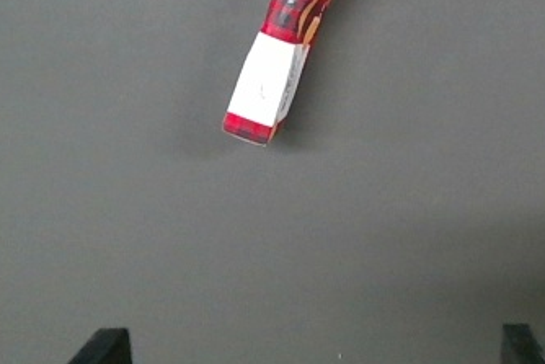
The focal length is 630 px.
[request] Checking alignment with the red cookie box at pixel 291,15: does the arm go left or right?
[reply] Left.
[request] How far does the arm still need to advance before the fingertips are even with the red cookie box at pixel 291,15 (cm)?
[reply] Approximately 37.5 cm.
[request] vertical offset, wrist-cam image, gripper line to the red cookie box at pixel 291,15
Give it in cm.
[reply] 8.3 cm up.
